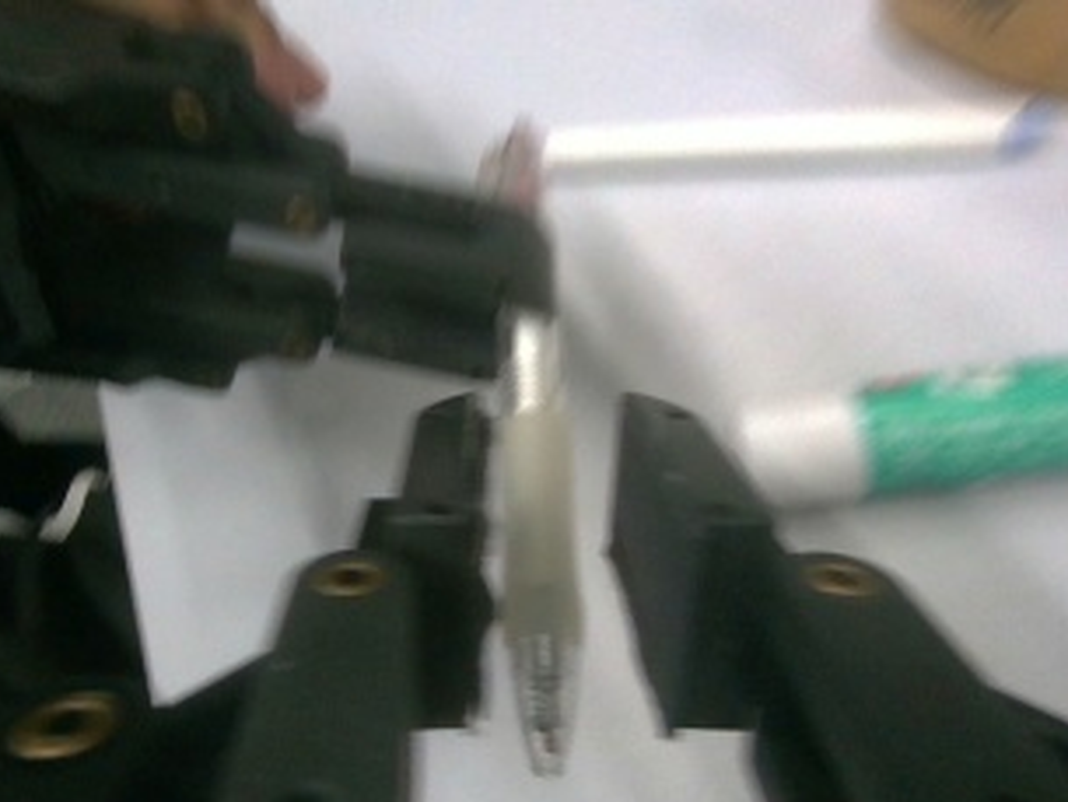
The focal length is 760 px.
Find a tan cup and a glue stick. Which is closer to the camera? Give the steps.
Tan cup: at (1055, 43), depth ≈ 19.5 cm
Glue stick: at (947, 429), depth ≈ 15.5 cm
Compare the depths: 15.5 < 19.5
Answer: glue stick
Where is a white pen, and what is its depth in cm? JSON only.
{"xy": [534, 450], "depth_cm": 9.2}
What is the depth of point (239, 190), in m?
0.128
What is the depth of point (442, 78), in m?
0.305
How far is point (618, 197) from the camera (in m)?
0.246
